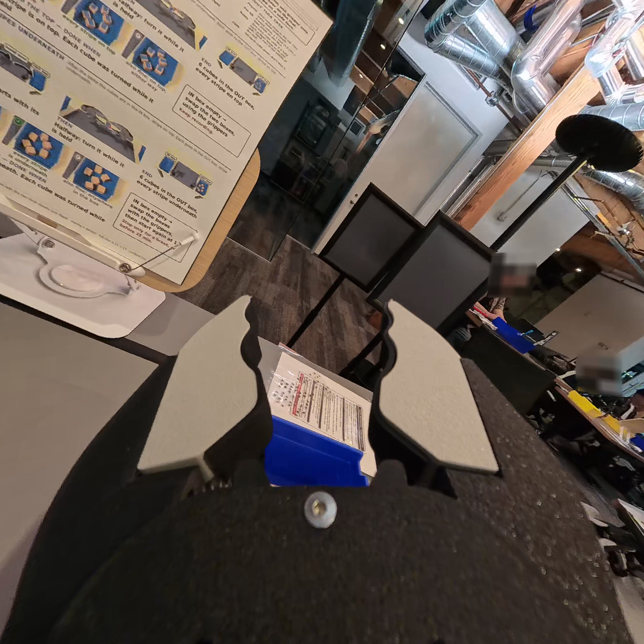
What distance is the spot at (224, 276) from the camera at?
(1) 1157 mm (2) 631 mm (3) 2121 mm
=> 3
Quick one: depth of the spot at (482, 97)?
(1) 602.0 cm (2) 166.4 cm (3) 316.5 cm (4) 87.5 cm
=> 3
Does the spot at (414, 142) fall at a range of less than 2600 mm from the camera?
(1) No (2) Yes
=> 1
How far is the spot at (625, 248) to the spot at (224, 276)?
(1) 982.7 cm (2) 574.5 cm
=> 2
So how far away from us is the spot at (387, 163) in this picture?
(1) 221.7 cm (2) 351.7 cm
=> 2
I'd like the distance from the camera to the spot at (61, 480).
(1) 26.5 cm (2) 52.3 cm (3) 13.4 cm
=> 1
